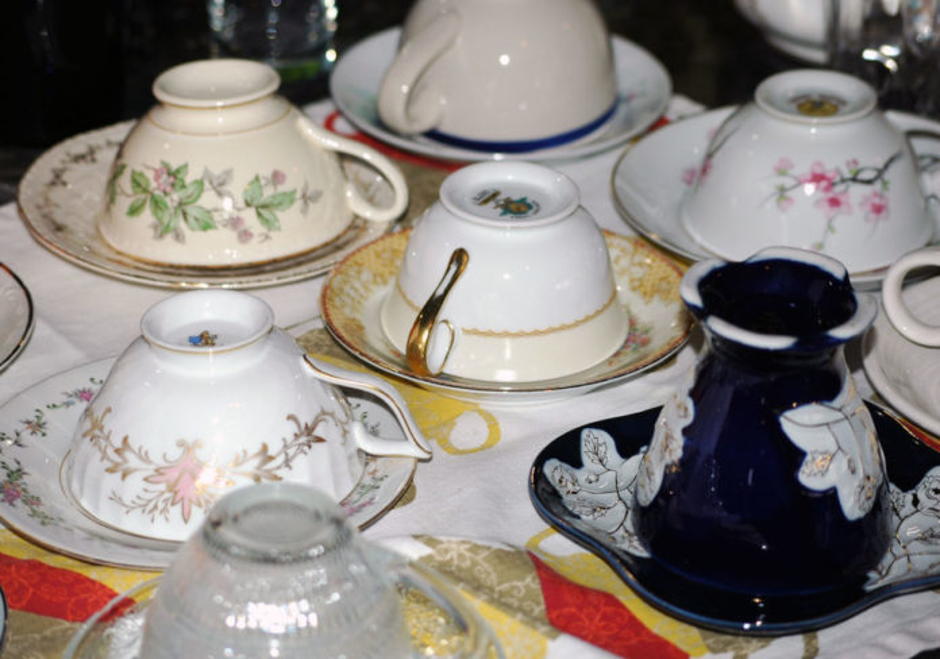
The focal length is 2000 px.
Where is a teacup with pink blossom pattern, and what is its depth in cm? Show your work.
Pixel: (809, 176)
Endpoints: (696, 170), (920, 181)
Size in the image = √((920 - 696)² + (181 - 170)²) = 224 px
Actual size ≈ 9.4 cm
Distance from the camera = focal length × actual size / size in the image = 2000 × 9.4 / 224 = 83.9 cm
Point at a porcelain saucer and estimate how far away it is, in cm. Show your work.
Pixel: (80, 238)
Endpoints: (18, 192), (336, 262)
Size in the image = √((336 - 18)² + (262 - 192)²) = 326 px
Actual size ≈ 14.0 cm
Distance from the camera = focal length × actual size / size in the image = 2000 × 14.0 / 326 = 85.9 cm
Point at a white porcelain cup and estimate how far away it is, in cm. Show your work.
Pixel: (219, 417)
Endpoints: (70, 447), (392, 388)
Size in the image = √((392 - 70)² + (447 - 388)²) = 327 px
Actual size ≈ 10.7 cm
Distance from the camera = focal length × actual size / size in the image = 2000 × 10.7 / 327 = 65.4 cm
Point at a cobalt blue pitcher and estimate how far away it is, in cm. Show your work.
Pixel: (769, 436)
Endpoints: (758, 596), (779, 247)
Size in the image = √((779 - 758)² + (596 - 247)²) = 350 px
Actual size ≈ 10.9 cm
Distance from the camera = focal length × actual size / size in the image = 2000 × 10.9 / 350 = 62.3 cm
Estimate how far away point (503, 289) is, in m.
0.734
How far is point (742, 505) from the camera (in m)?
0.623
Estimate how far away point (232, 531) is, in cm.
56.4
